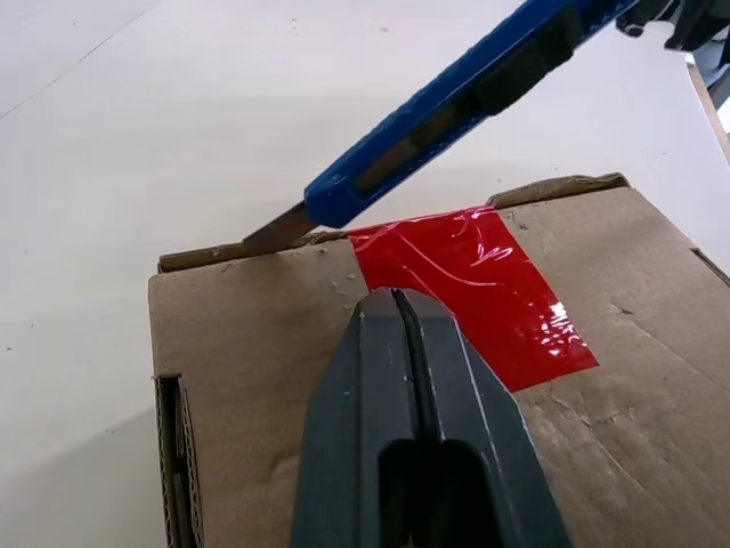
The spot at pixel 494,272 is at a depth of 0.110 m.
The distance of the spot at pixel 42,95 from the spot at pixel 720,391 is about 0.300 m.
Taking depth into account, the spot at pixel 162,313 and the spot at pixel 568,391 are 0.093 m apart.
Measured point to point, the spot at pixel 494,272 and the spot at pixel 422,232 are 0.021 m apart.
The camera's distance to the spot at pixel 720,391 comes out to 0.095 m.
